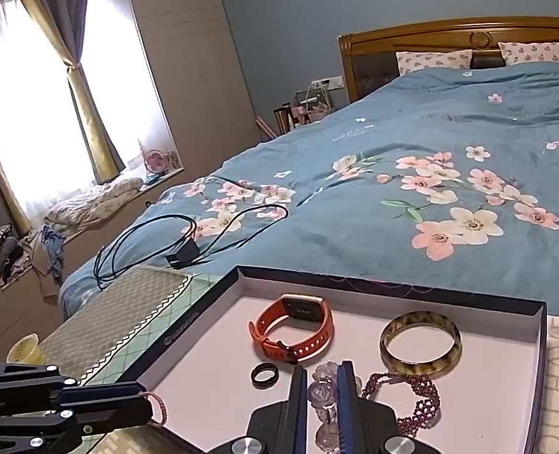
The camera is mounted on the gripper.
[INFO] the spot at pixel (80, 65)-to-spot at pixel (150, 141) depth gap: 466 mm.
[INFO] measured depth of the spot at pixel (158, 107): 2414 mm.
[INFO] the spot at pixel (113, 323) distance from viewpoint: 429 mm.
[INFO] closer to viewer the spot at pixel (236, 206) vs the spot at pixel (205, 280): The spot at pixel (205, 280).
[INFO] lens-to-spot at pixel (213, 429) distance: 244 mm.
